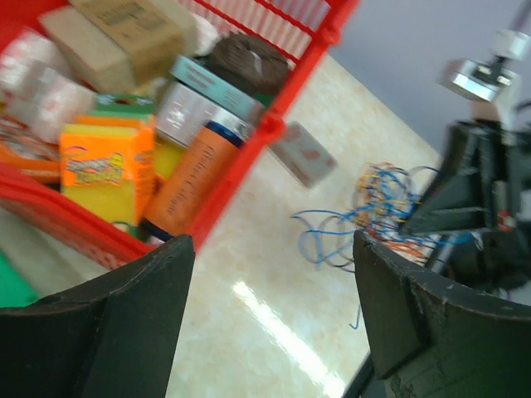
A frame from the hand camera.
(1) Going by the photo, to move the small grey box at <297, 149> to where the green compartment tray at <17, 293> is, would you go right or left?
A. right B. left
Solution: B.
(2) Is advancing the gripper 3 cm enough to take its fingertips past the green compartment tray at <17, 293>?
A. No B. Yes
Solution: A.
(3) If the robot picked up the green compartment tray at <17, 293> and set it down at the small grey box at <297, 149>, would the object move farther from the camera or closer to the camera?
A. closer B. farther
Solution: B.
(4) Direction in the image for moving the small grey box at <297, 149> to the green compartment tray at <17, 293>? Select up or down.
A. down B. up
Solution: A.
